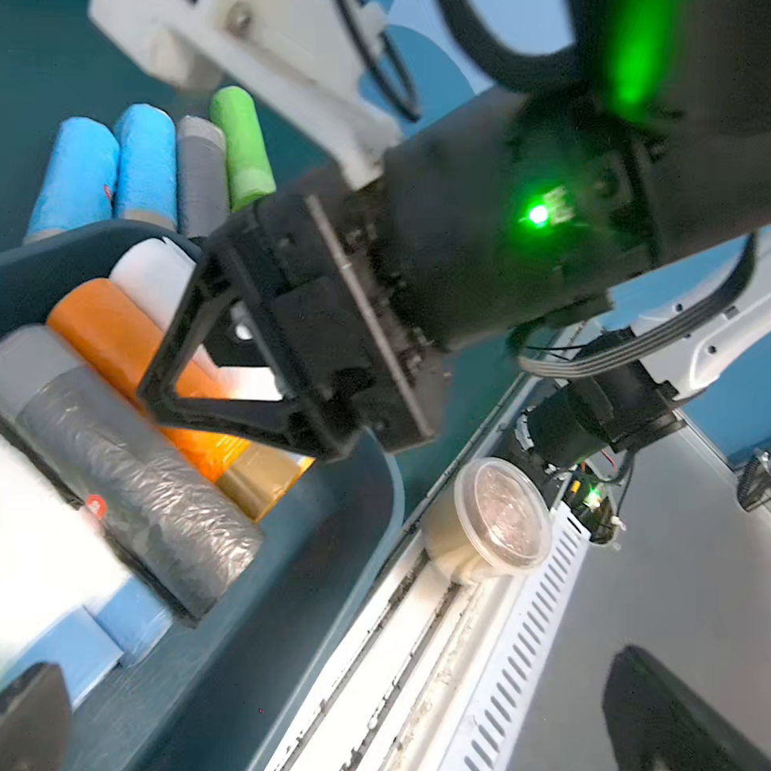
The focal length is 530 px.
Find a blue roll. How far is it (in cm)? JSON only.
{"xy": [146, 130], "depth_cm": 41.7}
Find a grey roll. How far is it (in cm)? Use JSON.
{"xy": [167, 516], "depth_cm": 23.0}
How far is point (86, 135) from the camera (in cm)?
38.1
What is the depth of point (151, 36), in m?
0.13
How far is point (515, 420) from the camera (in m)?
0.52
